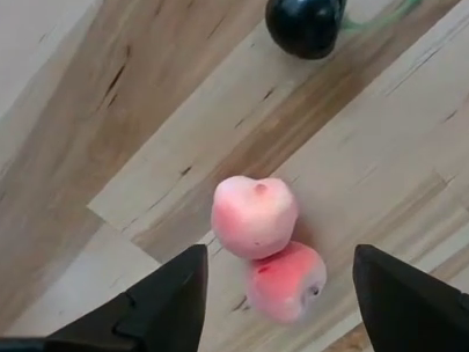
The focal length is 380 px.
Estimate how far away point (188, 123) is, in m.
0.141
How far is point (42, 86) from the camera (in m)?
0.133
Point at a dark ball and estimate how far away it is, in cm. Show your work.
Position in the image: (306, 15)
Endpoints: (266, 23), (341, 23)
Size in pixels = 341 − 266 = 75 px
True size ≈ 2.3 cm
Depth = focal length × true size ÷ size in pixels = 380 × 2.3 ÷ 75 = 11.7 cm
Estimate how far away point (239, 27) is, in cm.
12.9
